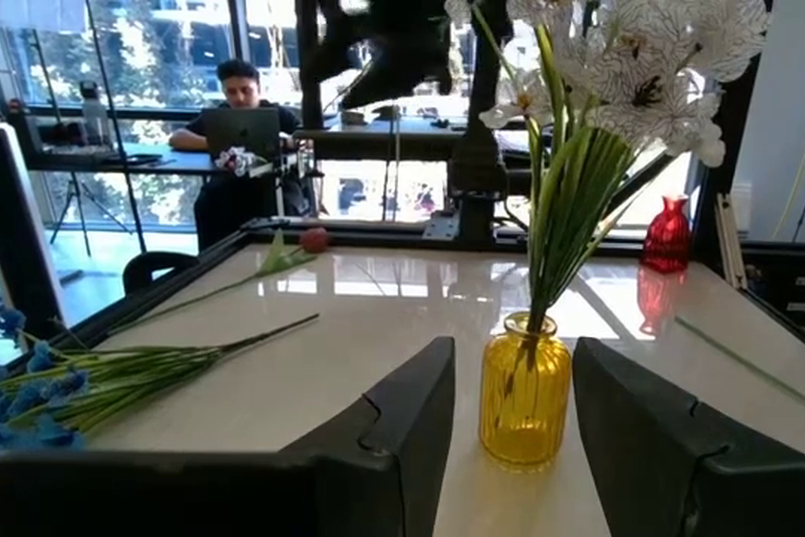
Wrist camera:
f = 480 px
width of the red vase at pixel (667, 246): 6.5 cm
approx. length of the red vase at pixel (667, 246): 12.1 cm
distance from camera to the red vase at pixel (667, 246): 75.6 cm
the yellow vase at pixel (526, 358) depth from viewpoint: 32.3 cm
